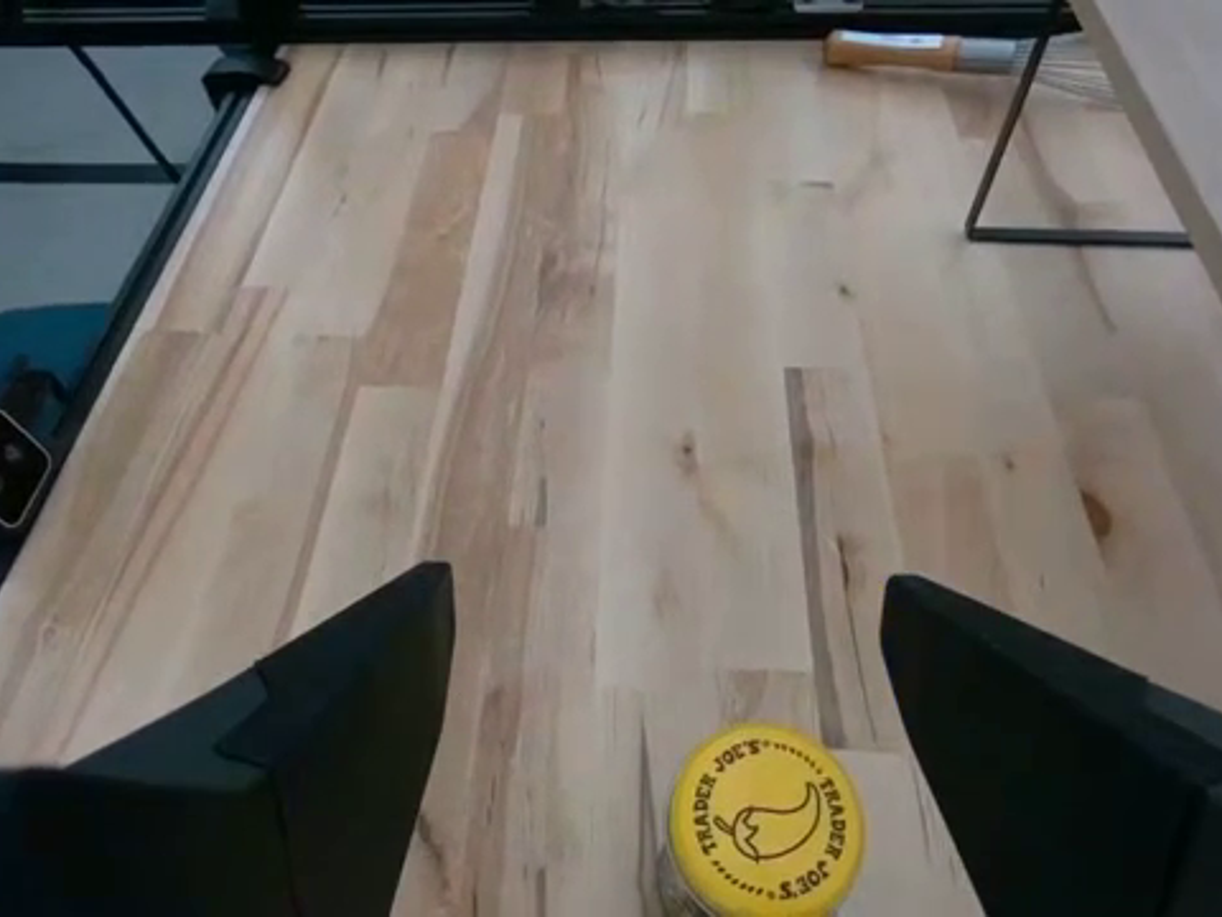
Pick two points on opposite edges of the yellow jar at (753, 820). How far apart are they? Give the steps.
Physical size: about 4.9 cm
Opposite edges: (668, 820), (864, 820)
Apparent size = 864 - 668 = 196 px
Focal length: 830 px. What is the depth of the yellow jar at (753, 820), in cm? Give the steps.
Distance = focal length * physical size / apparent size = 830 * 4.9 / 196 = 20.8 cm
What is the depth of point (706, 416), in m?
0.42
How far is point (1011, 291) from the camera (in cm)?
45.8
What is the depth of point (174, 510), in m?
0.39
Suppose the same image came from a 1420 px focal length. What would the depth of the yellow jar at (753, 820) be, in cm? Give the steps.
Distance = focal length * physical size / apparent size = 1420 * 4.9 / 196 = 35.5 cm
